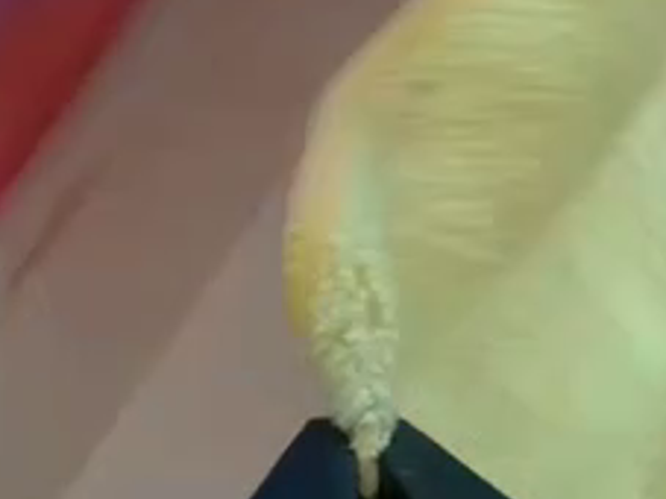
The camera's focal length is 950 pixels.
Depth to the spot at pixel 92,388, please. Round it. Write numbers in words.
twenty-six centimetres
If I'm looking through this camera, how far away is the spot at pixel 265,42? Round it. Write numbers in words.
twenty-seven centimetres
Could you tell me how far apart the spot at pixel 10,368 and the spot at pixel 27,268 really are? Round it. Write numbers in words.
three centimetres
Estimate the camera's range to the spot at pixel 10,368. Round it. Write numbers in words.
twenty-six centimetres
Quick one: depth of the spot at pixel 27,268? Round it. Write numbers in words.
twenty-seven centimetres
